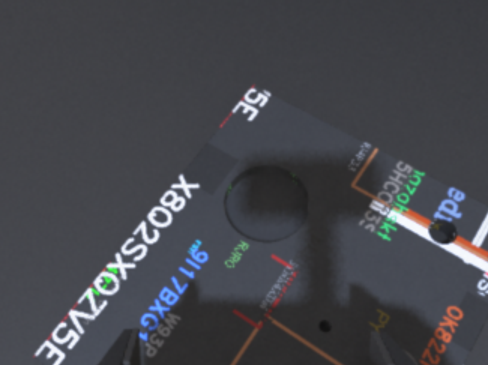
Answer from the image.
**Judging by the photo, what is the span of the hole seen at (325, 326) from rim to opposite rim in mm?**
~6 mm

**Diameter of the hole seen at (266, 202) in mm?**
~43 mm

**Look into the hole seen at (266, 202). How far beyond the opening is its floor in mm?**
~8 mm

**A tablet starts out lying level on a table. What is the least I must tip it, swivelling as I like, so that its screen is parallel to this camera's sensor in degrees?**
~28 degrees

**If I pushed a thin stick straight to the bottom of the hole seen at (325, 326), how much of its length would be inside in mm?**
~11 mm

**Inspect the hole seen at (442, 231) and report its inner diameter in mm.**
~14 mm

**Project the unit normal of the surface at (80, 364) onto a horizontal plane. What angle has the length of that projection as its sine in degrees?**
~0 degrees

